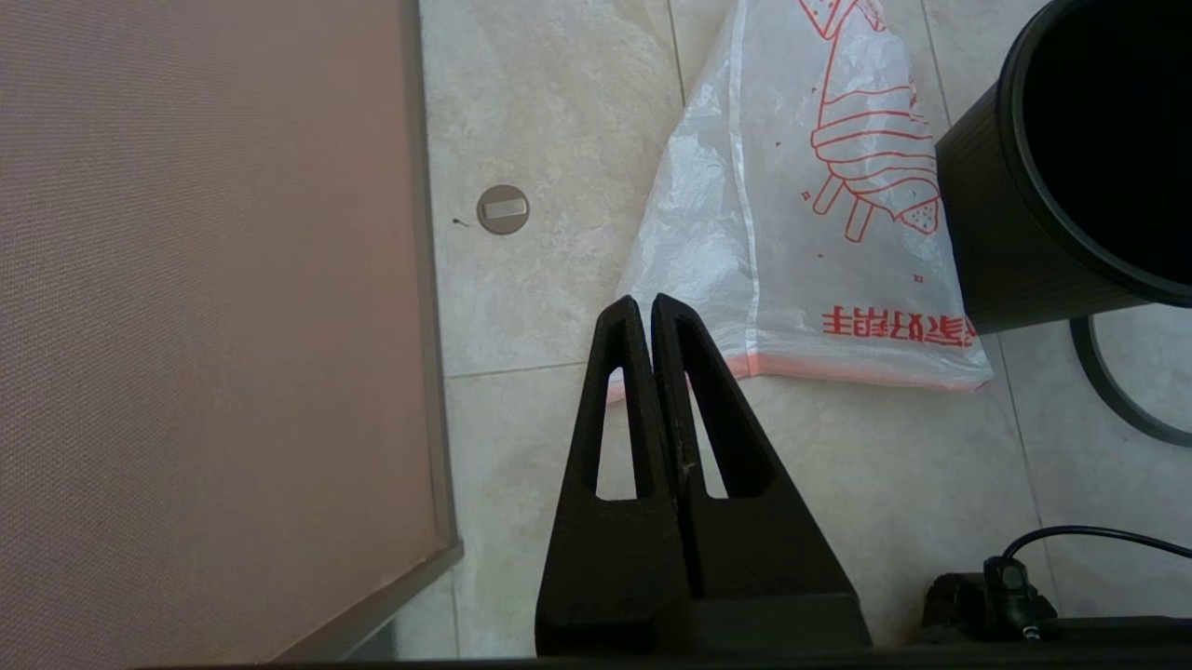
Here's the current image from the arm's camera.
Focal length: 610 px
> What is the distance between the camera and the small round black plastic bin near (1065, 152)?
The depth is 60.0 cm.
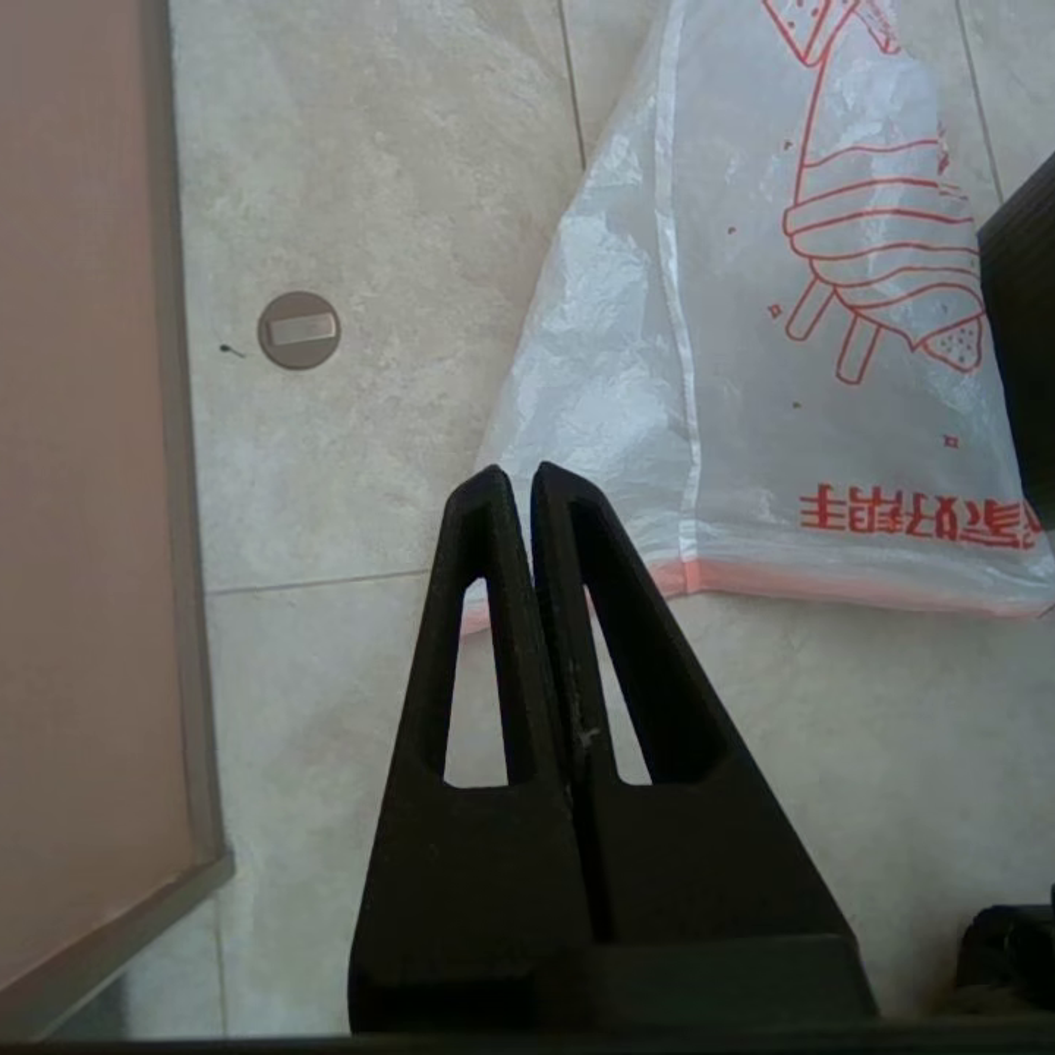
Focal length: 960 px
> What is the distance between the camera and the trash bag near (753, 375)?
The depth is 57.5 cm.
